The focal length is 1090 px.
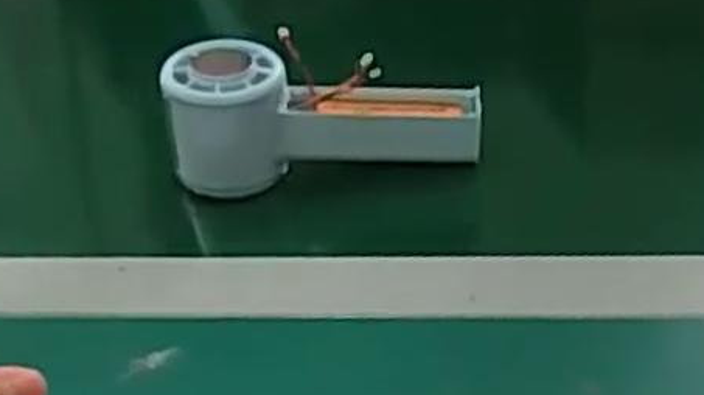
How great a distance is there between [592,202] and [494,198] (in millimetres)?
72

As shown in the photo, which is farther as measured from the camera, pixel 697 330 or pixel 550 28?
pixel 550 28

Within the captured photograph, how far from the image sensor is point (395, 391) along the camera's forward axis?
0.42 m

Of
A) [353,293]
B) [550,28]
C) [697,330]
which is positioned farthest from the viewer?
[550,28]

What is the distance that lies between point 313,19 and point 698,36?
264 millimetres

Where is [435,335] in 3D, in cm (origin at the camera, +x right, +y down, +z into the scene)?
(3.4, 5.6, 44.2)

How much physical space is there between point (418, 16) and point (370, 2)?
0.111 ft

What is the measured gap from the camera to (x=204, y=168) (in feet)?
1.76

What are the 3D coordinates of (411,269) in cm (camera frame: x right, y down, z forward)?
(2.6, 3.2, 48.4)

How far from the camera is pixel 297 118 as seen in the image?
526mm

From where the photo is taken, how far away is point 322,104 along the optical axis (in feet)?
1.74

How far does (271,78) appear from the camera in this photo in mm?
523

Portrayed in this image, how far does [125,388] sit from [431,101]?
206mm

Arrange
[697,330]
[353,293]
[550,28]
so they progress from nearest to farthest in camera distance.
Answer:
[697,330] → [353,293] → [550,28]

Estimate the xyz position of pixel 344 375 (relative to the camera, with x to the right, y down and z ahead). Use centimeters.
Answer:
(-0.3, 7.1, 43.1)

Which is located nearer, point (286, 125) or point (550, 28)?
point (286, 125)

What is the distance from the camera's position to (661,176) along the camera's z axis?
0.78 meters

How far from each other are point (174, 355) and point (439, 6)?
373mm

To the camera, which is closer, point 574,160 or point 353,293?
point 353,293

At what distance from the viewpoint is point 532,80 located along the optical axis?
2.498 ft

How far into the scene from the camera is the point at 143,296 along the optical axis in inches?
19.57

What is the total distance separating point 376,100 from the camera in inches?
21.17

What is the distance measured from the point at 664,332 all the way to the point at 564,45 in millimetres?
362
